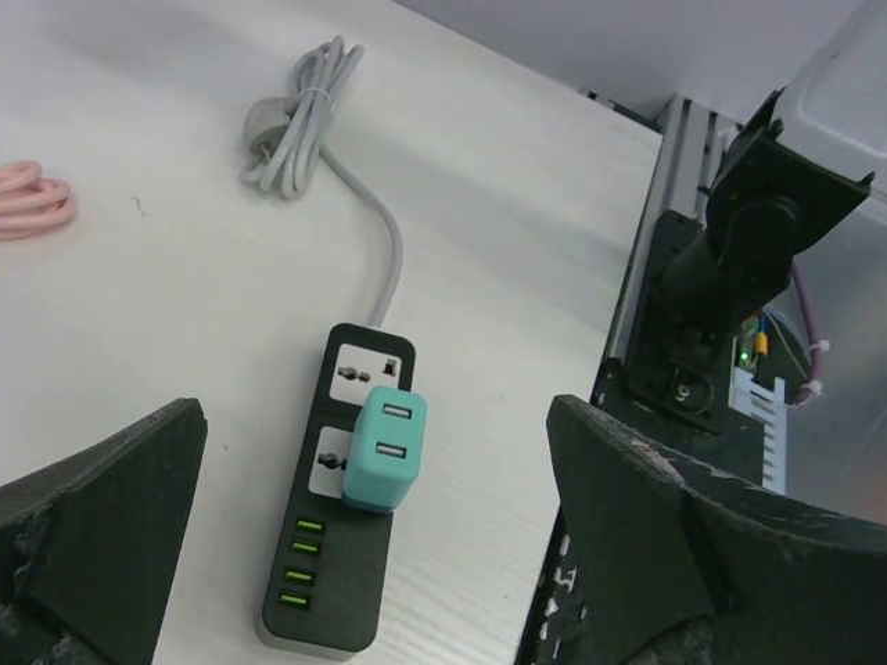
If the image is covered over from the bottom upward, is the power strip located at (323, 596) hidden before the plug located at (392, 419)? Yes.
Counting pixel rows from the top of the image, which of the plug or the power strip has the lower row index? The plug.
